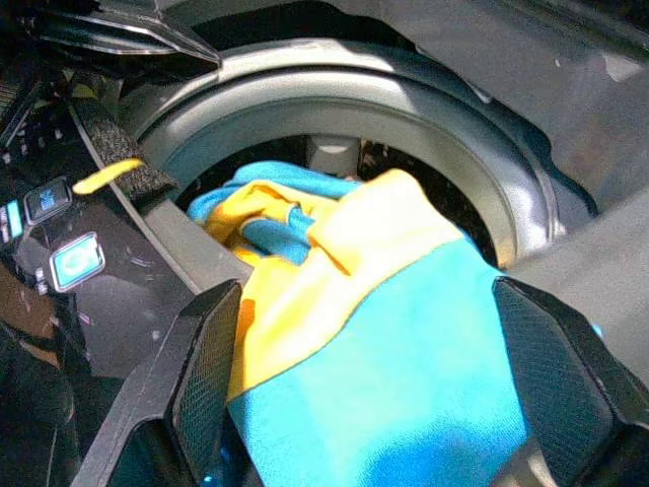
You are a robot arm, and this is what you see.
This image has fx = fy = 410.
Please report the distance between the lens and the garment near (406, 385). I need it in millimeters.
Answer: That's 106 mm.
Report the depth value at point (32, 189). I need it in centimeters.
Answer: Roughly 15.6 cm.
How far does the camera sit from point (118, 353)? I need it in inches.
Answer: 4.4 in.
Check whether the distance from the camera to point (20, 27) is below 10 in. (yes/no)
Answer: yes
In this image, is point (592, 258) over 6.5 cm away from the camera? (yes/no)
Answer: yes
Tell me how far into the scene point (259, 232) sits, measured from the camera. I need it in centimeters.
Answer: It's about 29.7 cm away.
